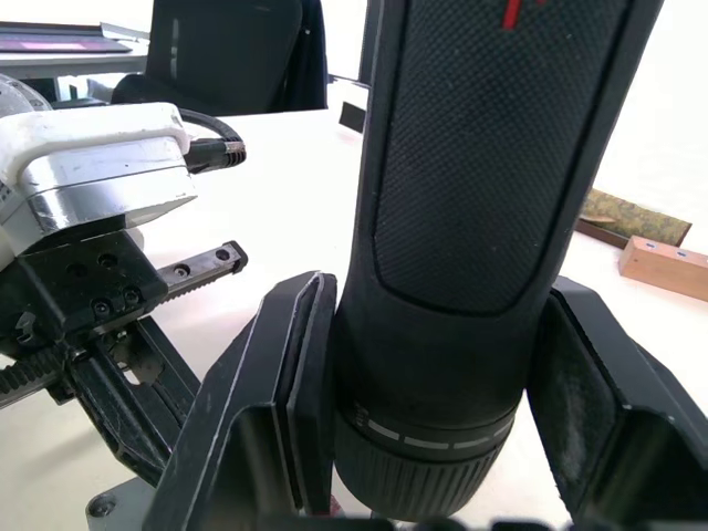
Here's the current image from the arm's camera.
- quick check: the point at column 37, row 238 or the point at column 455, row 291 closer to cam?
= point at column 455, row 291
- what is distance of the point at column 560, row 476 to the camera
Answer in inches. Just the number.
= 2.7
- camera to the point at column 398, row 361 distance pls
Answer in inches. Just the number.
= 2.8
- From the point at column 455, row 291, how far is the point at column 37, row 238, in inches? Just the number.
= 3.8
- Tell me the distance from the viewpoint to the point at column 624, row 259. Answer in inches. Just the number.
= 18.0
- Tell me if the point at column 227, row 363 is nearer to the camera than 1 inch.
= no
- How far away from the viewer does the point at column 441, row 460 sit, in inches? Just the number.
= 3.2
